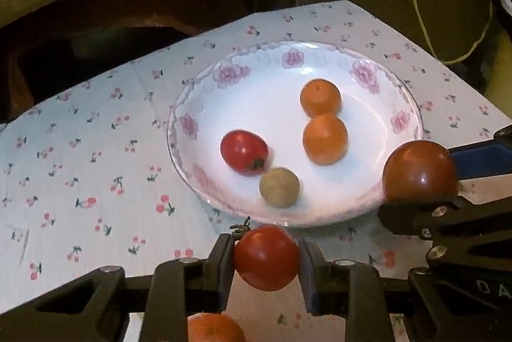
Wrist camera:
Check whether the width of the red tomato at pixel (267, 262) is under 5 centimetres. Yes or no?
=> yes
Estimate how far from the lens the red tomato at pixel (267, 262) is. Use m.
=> 0.135 metres
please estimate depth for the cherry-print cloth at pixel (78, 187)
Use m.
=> 0.255 metres
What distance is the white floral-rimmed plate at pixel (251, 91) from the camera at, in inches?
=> 11.6 inches
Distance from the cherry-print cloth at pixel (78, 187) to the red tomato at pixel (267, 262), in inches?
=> 7.5 inches
